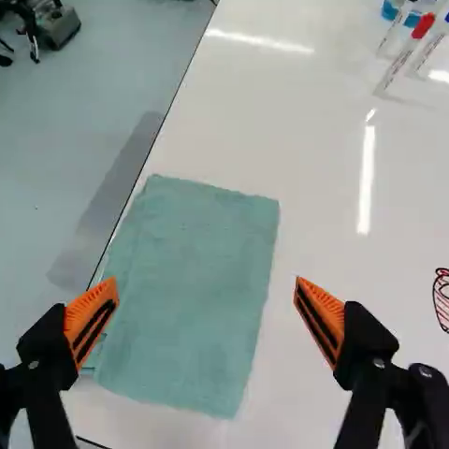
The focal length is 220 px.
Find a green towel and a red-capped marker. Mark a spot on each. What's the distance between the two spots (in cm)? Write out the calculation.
Green towel: at (195, 290), depth: about 24.5 cm
Red-capped marker: at (408, 51), depth: about 31.6 cm
Offset across the image: about 45.8 cm
Depth offset = 31.6 - 24.5 = 7.1 cm
Total distance = sqrt(offset across the image^2 + depth offset^2) = sqrt(45.8^2 + 7.1^2) = 46.3 cm
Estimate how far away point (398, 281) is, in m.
0.257
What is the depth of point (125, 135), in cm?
136.2
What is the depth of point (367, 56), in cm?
41.9
